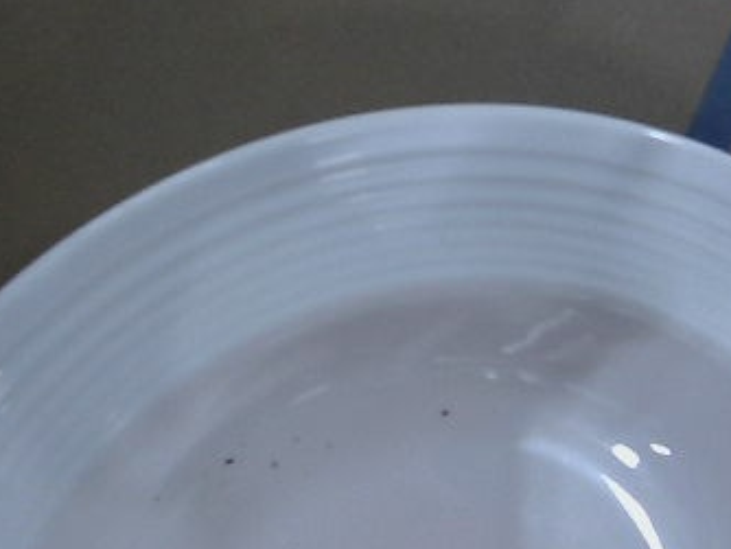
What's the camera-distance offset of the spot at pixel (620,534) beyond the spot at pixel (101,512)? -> about 2.9 centimetres
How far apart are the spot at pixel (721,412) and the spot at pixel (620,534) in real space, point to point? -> about 3.3 centimetres
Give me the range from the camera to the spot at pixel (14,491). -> about 15.8 centimetres
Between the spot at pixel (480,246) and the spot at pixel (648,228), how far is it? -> about 2.8 centimetres
